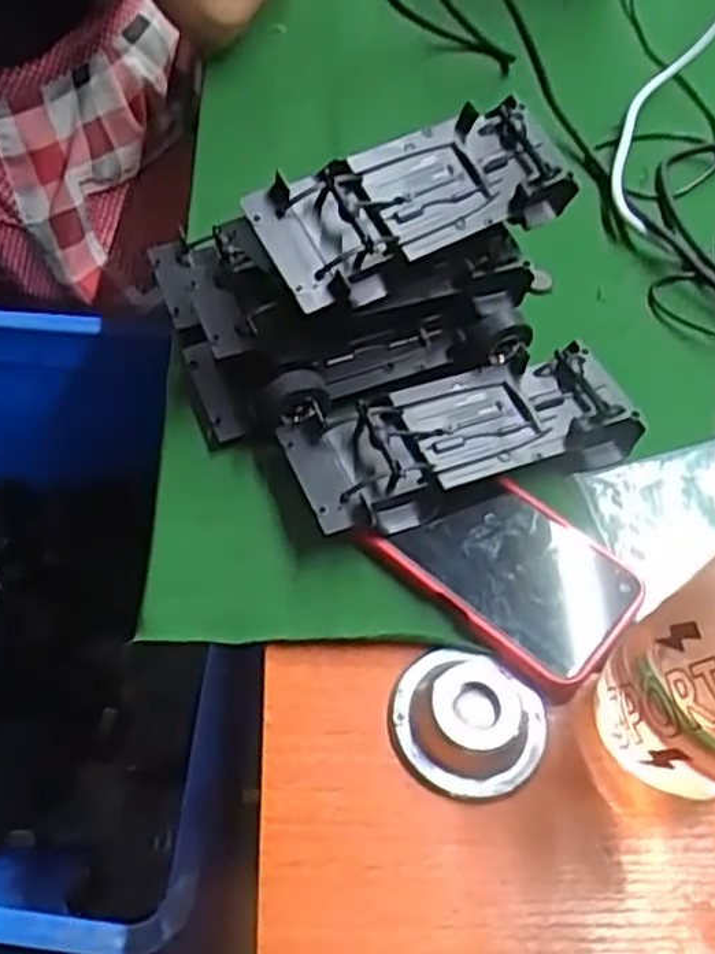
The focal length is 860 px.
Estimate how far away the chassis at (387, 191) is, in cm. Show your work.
Endpoints: (271, 264), (548, 137)
Actual span ≈ 16.8 cm
Apparent span = √((548 - 271)² + (264 - 137)²) = 305 px
Distance from the camera = focal length · actual span / apparent span = 860 · 16.8 / 305 = 47.4 cm
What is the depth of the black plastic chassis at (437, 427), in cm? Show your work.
Endpoints: (299, 485), (625, 393)
Actual span ≈ 18.5 cm
Apparent span = √((625 - 299)² + (485 - 393)²) = 339 px
Distance from the camera = focal length · actual span / apparent span = 860 · 18.5 / 339 = 46.9 cm
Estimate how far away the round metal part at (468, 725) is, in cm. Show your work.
Endpoints: (389, 727), (547, 727)
Actual span ≈ 7.3 cm
Apparent span = 547 - 389 = 158 px
Distance from the camera = focal length · actual span / apparent span = 860 · 7.3 / 158 = 39.7 cm
